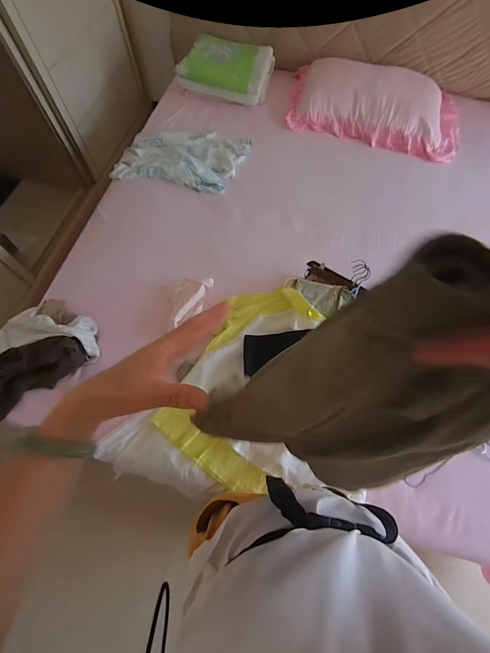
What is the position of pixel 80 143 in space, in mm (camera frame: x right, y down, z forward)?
(-873, -968, 1621)

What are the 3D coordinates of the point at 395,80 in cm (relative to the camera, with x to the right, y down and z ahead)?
(66.7, -108.9, 135.2)

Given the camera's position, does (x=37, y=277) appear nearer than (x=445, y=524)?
No

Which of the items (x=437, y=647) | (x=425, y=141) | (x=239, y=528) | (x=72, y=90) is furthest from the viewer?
(x=72, y=90)

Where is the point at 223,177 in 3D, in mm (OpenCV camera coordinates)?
(-91, -628, 1286)

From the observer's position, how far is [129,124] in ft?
6.523

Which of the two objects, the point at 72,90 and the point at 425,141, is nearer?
the point at 425,141

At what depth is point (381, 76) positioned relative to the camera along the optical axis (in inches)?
53.28

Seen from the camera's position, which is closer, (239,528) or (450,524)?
(239,528)

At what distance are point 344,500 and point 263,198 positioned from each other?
1145 mm

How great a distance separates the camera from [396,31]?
138.8cm

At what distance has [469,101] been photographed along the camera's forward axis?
4.802ft

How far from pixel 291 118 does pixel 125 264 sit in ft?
3.344

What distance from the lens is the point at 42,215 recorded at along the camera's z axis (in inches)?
76.89

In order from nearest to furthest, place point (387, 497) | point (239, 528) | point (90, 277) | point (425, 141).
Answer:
point (239, 528), point (387, 497), point (90, 277), point (425, 141)

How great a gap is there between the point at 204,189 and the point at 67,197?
3.785 feet

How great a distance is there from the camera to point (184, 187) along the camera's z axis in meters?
1.294

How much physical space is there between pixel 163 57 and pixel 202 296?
190.1cm

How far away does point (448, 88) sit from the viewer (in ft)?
4.843

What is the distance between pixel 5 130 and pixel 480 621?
2.956 m

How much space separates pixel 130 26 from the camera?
1826mm

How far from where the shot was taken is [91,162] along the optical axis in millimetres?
1719
